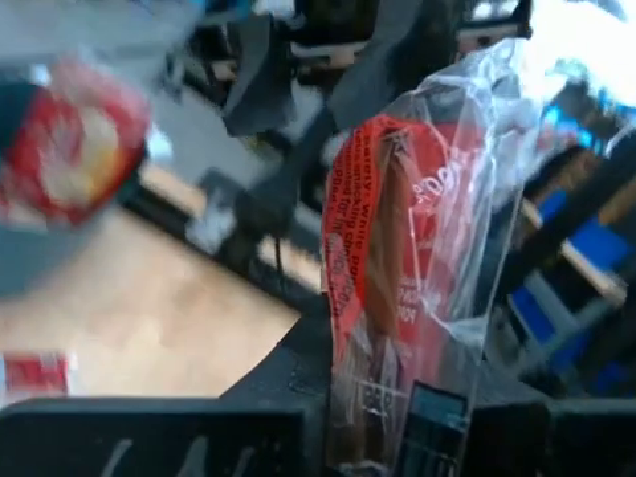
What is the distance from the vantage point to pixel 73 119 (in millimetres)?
499

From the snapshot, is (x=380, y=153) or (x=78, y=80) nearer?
(x=380, y=153)

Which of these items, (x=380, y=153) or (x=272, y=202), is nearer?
(x=380, y=153)

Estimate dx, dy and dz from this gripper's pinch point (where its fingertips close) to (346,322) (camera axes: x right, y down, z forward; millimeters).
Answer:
(-4, -5, -31)

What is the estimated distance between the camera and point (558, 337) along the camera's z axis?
2.651 meters

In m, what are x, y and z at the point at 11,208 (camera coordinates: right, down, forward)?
(-0.352, -0.034, 0.485)

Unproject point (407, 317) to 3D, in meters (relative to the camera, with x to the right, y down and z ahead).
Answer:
(0.015, 0.013, 0.072)

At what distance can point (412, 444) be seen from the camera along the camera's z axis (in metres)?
0.070

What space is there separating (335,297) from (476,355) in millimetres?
27

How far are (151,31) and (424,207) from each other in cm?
518.9

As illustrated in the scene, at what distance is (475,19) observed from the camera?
0.673 feet

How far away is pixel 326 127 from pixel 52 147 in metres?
0.348

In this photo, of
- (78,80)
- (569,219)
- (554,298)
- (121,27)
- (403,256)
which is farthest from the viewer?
(121,27)

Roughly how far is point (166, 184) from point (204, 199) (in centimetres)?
7.3

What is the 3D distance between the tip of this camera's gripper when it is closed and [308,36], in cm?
18.0

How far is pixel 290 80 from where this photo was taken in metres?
0.241

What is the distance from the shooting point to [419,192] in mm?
77

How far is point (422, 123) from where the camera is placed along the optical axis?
8.0cm

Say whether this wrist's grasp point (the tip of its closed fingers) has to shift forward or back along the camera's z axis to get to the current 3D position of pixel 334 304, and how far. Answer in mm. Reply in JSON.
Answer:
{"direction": "back", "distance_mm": 27}

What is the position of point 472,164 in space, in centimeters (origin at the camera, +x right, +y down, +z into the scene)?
(2.8, -1.3, 7.7)

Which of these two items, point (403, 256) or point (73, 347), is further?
point (73, 347)

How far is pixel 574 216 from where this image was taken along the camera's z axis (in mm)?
600

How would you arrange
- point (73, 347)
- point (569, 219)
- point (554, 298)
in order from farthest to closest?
point (554, 298)
point (569, 219)
point (73, 347)

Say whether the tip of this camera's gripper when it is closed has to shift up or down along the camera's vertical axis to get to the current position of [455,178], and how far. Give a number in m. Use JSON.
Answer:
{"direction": "up", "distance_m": 0.031}

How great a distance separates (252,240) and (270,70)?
1.533 ft

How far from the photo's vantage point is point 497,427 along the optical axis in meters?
0.044

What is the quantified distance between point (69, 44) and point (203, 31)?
3550mm
